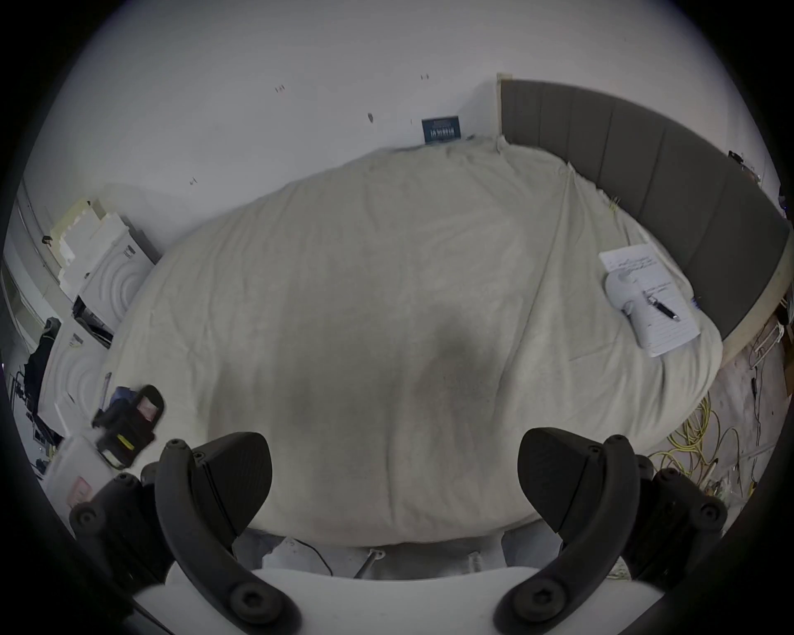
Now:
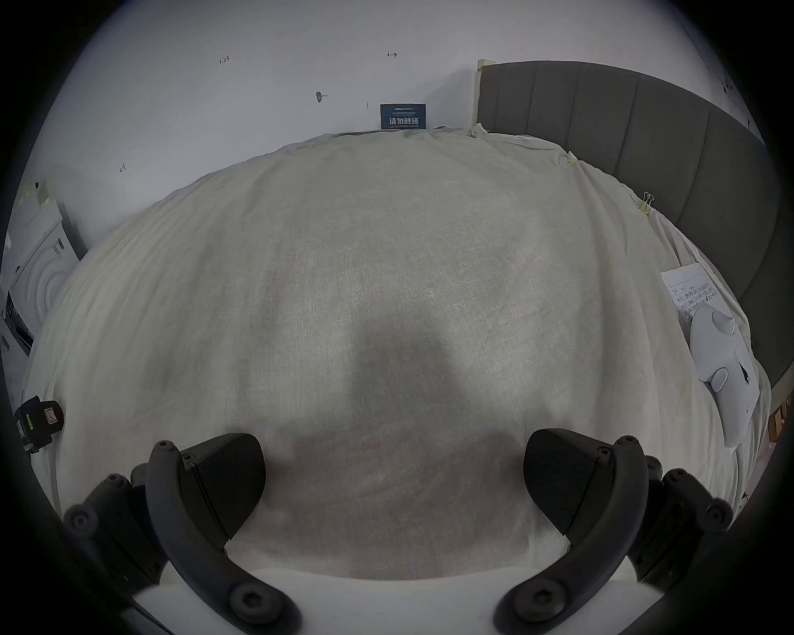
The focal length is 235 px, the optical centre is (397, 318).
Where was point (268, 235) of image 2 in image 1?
[399, 245]
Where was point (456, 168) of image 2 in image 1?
[484, 198]
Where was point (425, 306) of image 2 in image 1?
[471, 273]
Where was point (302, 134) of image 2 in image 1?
[360, 148]
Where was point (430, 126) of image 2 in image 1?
[464, 136]
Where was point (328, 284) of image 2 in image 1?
[437, 267]
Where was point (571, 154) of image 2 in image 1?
[569, 164]
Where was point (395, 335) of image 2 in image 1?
[462, 282]
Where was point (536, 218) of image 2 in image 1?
[521, 232]
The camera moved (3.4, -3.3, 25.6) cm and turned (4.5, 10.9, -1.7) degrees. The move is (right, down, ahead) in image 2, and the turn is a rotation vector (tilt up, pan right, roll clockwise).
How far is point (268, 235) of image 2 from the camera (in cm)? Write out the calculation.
Same point in image 1: (399, 245)
Lens distortion: too large to triangulate
Depth ≈ 16.9 cm
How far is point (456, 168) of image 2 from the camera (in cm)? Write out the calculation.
Same point in image 1: (484, 198)
Lens distortion: too large to triangulate
Depth ≈ 26.0 cm
